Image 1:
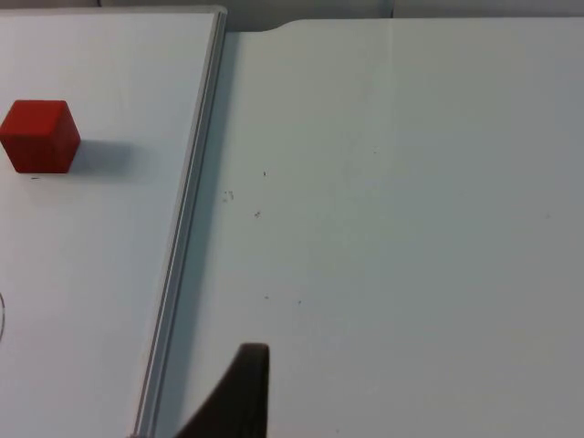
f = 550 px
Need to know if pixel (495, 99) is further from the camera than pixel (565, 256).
Yes.
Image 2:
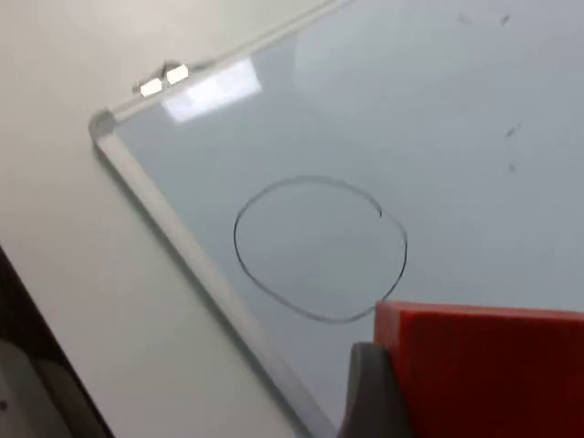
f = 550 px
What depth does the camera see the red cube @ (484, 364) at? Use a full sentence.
The camera depth at the red cube @ (484, 364) is 4.4 inches.
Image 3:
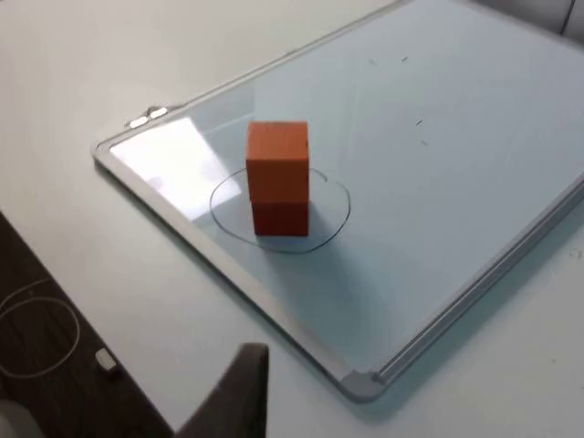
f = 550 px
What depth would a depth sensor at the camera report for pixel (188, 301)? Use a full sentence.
The z-distance from the camera to pixel (188, 301) is 18.5 inches.
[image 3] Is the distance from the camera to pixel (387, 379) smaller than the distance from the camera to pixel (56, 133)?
Yes.
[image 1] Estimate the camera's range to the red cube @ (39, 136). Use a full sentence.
Along the camera's viewing axis, the red cube @ (39, 136) is 19.8 inches out.
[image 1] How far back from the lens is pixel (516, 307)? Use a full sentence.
Pixel (516, 307) has a depth from the camera of 17.3 inches.
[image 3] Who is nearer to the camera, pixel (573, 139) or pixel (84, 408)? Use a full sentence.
Of the two, pixel (573, 139) and pixel (84, 408), the one nearest the camera is pixel (573, 139).
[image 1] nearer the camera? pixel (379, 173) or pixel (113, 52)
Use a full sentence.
Comparing pixel (379, 173) and pixel (113, 52), the smaller distance from the camera belongs to pixel (379, 173).
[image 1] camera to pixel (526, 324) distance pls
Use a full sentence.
From the lens, pixel (526, 324) is about 16.9 inches away.
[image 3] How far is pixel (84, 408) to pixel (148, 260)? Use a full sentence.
A string stretched from pixel (84, 408) to pixel (148, 260) would measure 36.1 inches.
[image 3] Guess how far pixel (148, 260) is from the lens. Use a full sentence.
The range from the camera to pixel (148, 260) is 19.7 inches.
